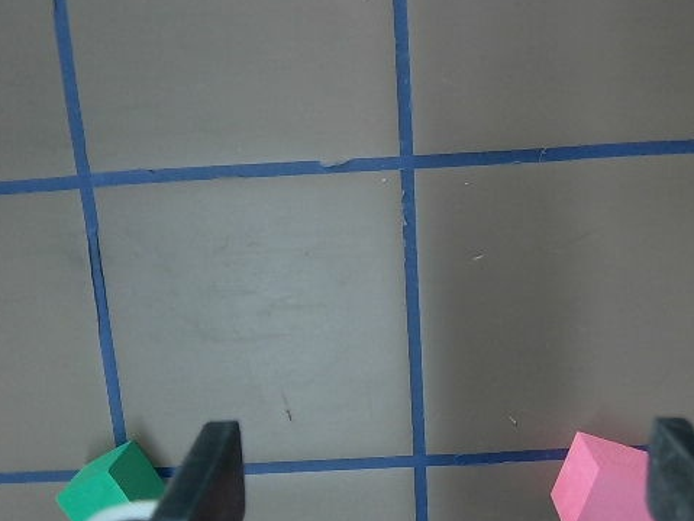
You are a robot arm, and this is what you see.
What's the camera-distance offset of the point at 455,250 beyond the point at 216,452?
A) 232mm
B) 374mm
B
